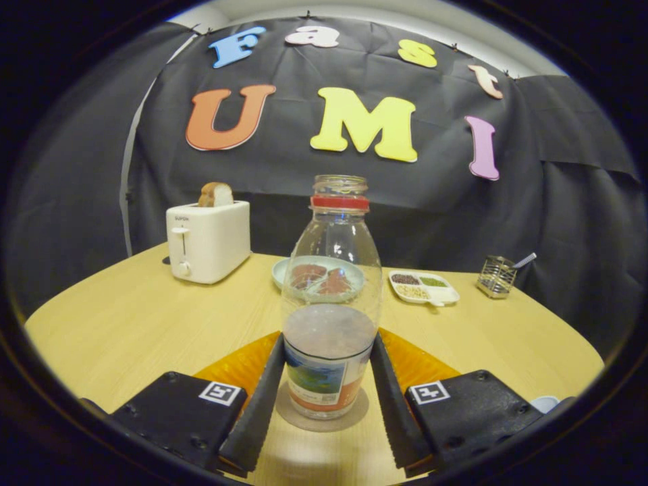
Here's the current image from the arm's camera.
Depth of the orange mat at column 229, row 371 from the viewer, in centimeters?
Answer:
about 8.2 cm
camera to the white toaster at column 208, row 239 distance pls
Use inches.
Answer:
about 13.6 in
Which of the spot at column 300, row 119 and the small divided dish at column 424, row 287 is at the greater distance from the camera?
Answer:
the spot at column 300, row 119
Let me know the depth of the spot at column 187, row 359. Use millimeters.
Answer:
about 182 mm
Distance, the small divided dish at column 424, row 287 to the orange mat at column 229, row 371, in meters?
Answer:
about 0.447 m
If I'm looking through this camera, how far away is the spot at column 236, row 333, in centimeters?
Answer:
about 25.4 cm
